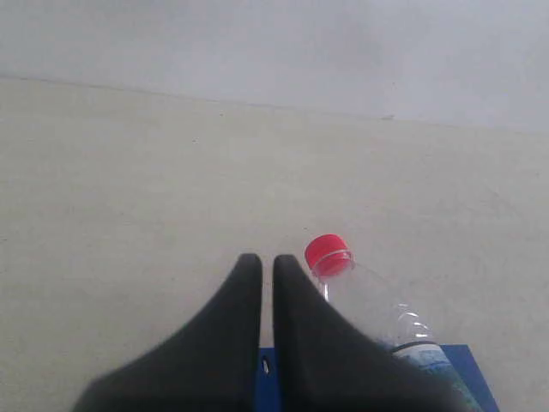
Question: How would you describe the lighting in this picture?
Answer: Rather dim and soft.

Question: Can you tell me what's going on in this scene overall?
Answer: A clear plastic bottle with a red cap lies on its side over something flat and blue, on a pale tan surface. Two dark gripper fingers reach in from the bottom edge, and a plain whitish area runs across the top.

Question: Where along the depth axis is the point seen at <467, 365>, counting from the camera? In cm, please. Digits only.
Answer: 31

Question: How far back is the spot at pixel <61, 163> relative to the spot at pixel <396, 326>, as seen by the camera? In cm, please. Digits only.
Answer: 12

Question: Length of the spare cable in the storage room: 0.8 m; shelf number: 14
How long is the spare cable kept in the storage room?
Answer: The spare cable in the storage room is 0.8 m long.

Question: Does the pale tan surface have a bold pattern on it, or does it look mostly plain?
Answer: It looks mostly plain, with only faint mottling and a few tiny specks.

